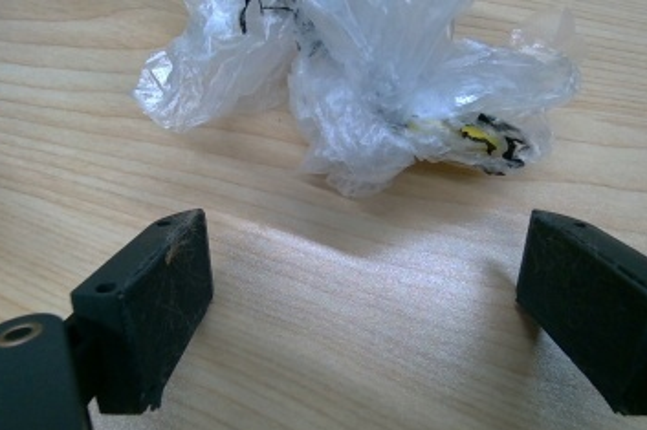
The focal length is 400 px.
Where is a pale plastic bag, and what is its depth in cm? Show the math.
Location: (407, 96)
Opposite edges: (138, 97), (570, 97)
Span in pixels = 570 - 138 = 432 px
Actual span ≈ 10.3 cm
Distance from the camera = focal length × actual span / span in pixels = 400 × 10.3 / 432 = 9.5 cm
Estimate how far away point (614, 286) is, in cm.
6.4
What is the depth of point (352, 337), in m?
0.10
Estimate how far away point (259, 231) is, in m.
0.11
